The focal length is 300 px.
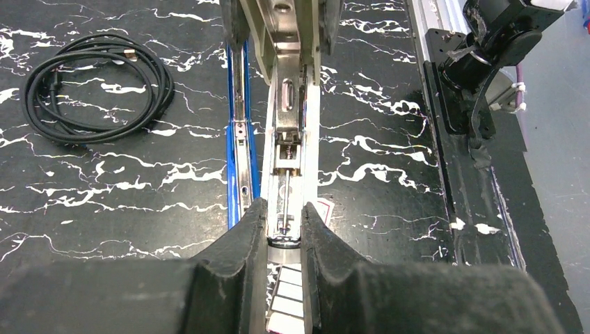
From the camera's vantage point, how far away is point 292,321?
0.275 m

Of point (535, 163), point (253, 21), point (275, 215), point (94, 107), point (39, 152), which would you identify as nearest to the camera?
point (253, 21)

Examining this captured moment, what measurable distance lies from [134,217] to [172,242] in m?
0.048

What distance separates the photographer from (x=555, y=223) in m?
0.369

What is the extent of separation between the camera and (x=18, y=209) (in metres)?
0.293

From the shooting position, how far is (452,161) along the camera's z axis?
391 millimetres

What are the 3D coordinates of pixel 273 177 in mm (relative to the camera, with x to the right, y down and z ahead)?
(-8, 4, 149)

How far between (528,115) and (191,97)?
0.484 m

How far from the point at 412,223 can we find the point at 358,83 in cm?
20.4

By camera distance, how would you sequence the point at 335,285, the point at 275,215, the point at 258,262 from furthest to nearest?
the point at 275,215 → the point at 258,262 → the point at 335,285

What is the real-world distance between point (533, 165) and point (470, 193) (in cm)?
11.4

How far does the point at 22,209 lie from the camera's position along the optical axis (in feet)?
0.966

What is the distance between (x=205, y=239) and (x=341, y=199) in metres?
0.154

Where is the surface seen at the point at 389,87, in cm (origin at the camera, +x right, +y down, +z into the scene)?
(14.4, -11.8, 43.0)

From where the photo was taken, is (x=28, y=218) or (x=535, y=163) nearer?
(x=28, y=218)

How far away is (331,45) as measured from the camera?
0.115 m

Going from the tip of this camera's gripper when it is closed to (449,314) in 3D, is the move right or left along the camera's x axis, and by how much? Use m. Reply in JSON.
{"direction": "right", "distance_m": 0.019}

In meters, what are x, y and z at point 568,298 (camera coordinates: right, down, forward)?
(0.309, 0.142, 0.330)

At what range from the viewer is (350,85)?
421 mm

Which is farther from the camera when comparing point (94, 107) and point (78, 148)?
point (94, 107)

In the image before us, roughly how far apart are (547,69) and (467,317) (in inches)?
25.37

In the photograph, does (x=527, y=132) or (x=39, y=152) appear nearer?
(x=39, y=152)

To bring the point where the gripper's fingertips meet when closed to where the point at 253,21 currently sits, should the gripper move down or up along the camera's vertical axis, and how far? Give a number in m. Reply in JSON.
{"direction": "up", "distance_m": 0.073}

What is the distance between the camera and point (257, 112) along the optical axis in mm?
380

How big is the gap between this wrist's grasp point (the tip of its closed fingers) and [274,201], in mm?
8

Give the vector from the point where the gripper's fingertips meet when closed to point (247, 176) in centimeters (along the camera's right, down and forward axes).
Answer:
(-4.1, -1.1, 16.3)

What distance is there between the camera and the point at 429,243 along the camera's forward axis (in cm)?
33.7
